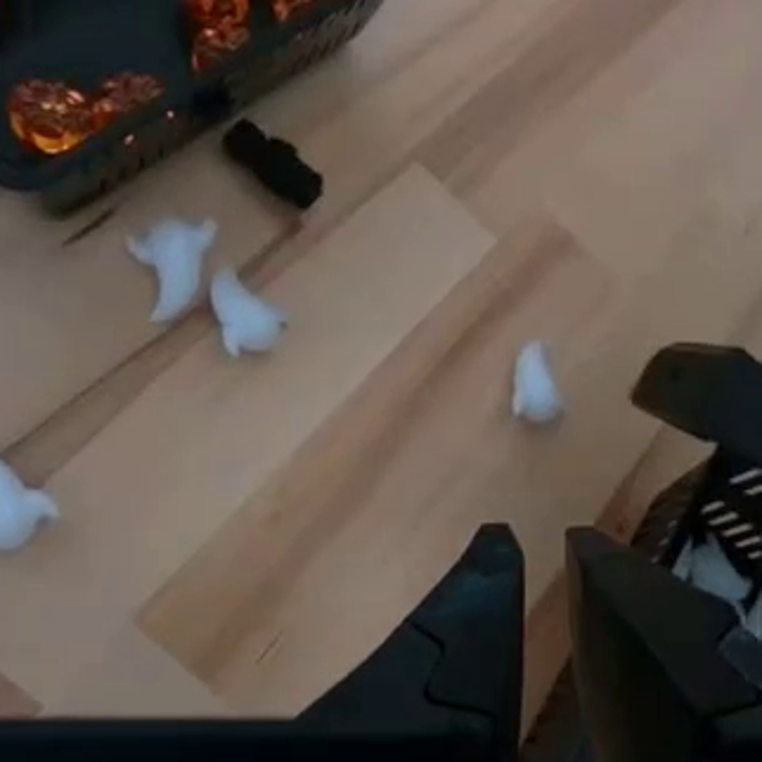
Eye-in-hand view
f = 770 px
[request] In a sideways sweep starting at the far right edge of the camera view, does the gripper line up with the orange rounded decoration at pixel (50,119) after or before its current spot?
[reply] after
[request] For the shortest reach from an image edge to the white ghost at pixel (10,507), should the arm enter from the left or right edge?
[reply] left
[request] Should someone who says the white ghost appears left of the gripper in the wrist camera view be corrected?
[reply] no
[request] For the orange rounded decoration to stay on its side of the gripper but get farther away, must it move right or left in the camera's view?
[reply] left
